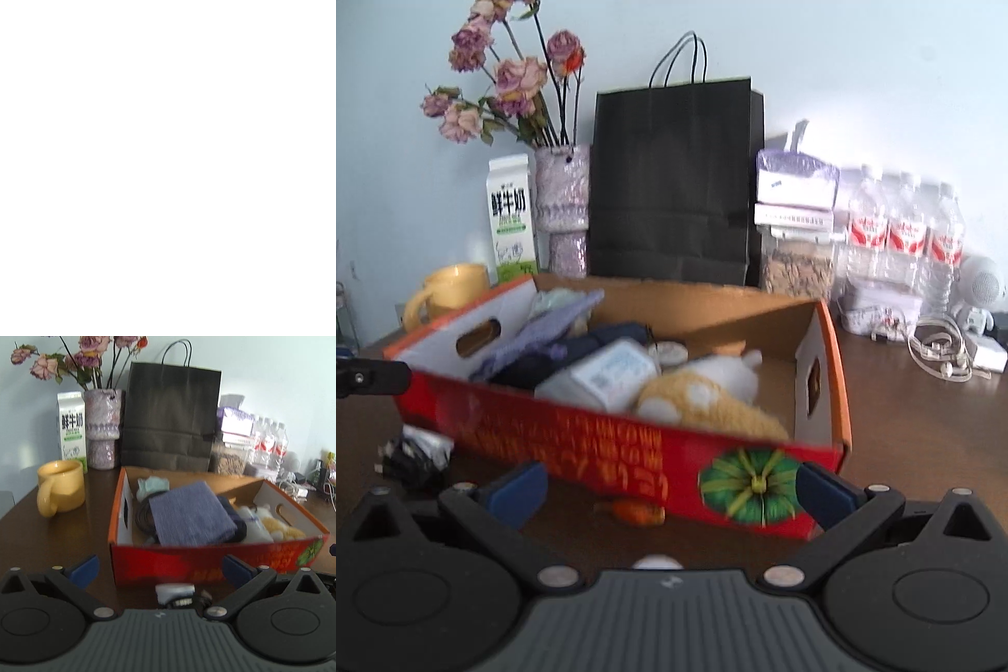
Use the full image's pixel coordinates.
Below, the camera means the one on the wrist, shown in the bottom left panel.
Find the depth of the spot at pixel (55, 397).
a) 10.5 inches
b) 20.5 inches
Answer: b
How much farther from the viewer is the black paper bag @ (169, 418) than the spot at pixel (257, 513)?
a) 3.8 inches
b) 15.6 inches
c) 7.7 inches
d) 31.6 inches
Answer: c
Distance of the yellow mug @ (61, 486) from the lens?
a) 7.5 inches
b) 12.0 inches
Answer: b
how much behind the folded blue cloth @ (190, 514) is the milk carton @ (71, 426)
a) 3.3 inches
b) 7.0 inches
c) 14.8 inches
Answer: b
Camera distance of the spot at pixel (110, 424)?
a) 19.2 inches
b) 5.5 inches
c) 10.3 inches
d) 35.8 inches
Answer: a
Given the spot at pixel (68, 384) and the spot at pixel (32, 455), return the one closer to the camera.
a) the spot at pixel (68, 384)
b) the spot at pixel (32, 455)
Answer: a
